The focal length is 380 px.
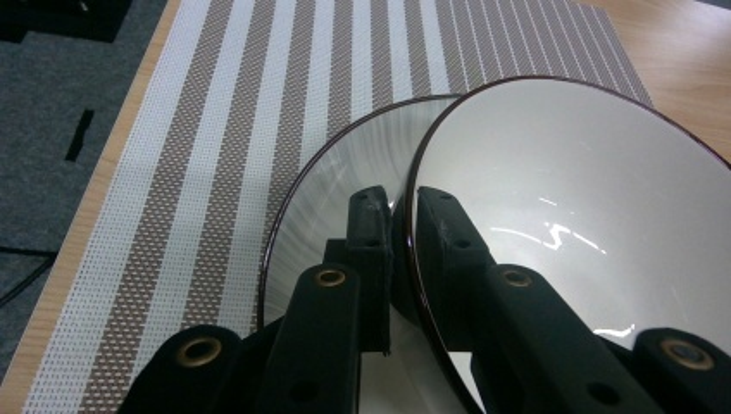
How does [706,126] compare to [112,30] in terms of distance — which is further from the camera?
[112,30]

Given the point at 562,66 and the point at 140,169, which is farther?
the point at 562,66

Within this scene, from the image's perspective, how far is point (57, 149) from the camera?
2.648 feet

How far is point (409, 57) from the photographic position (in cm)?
21.9

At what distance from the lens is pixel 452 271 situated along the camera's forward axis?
0.07 m

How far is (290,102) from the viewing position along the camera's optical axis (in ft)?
0.60

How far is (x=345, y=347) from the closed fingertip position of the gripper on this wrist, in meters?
0.06

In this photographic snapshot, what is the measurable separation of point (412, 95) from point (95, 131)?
91.2 cm

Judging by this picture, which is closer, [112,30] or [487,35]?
[487,35]

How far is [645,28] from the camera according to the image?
0.999ft

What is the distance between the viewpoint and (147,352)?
0.392ft

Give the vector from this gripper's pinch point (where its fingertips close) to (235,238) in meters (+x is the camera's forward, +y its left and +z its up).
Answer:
(0.031, 0.060, -0.005)

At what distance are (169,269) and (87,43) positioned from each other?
1.13 m

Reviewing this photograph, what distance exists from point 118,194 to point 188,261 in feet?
0.13

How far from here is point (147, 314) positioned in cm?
12.5

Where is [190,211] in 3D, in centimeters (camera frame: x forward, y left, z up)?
(14.5, 6.8, -0.1)

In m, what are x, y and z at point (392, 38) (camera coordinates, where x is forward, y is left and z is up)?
(0.225, -0.016, 0.102)

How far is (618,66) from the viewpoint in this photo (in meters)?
0.27

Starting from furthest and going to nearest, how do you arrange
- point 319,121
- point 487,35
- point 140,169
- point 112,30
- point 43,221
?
point 112,30 > point 43,221 > point 487,35 > point 319,121 > point 140,169

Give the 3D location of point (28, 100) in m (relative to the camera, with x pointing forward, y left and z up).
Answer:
(0.845, 0.766, 0.243)

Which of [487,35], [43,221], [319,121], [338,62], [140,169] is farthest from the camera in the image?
[43,221]

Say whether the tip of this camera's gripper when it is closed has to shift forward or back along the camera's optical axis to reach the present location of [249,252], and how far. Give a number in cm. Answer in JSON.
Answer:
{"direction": "forward", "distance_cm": 2.9}

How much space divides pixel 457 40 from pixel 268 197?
165 millimetres

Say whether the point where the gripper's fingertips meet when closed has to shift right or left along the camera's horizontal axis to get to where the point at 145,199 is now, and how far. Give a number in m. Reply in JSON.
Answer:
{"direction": "left", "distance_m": 0.094}

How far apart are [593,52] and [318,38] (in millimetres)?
201

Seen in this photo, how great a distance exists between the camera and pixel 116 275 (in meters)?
0.13

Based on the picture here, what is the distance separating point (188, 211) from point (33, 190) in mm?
861
